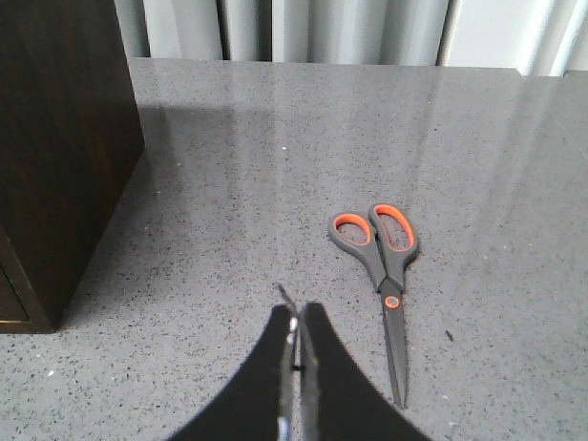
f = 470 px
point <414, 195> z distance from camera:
0.475 metres
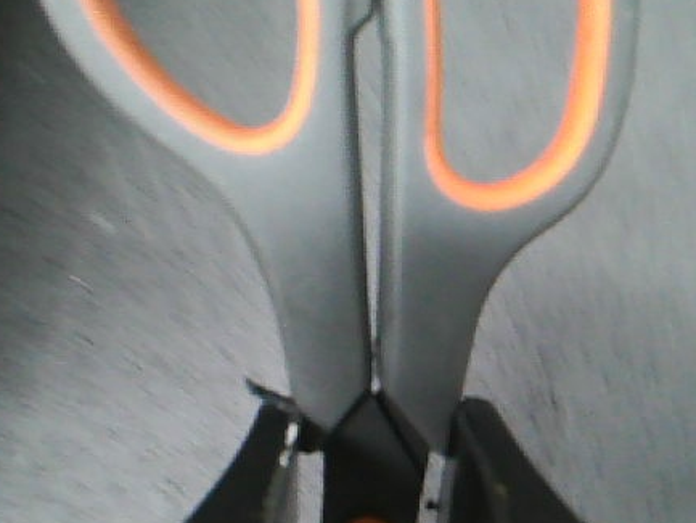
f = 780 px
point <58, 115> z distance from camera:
0.359 metres
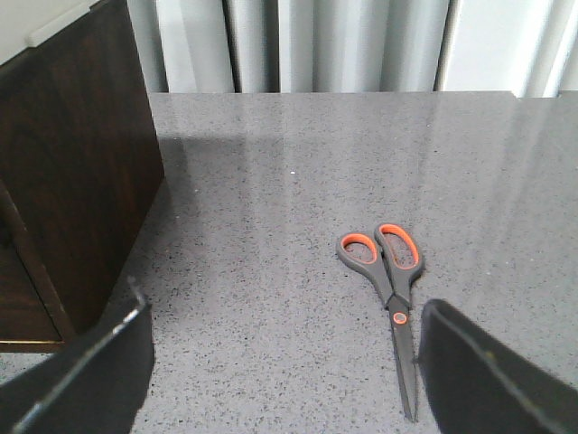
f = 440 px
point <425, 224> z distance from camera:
0.462 metres
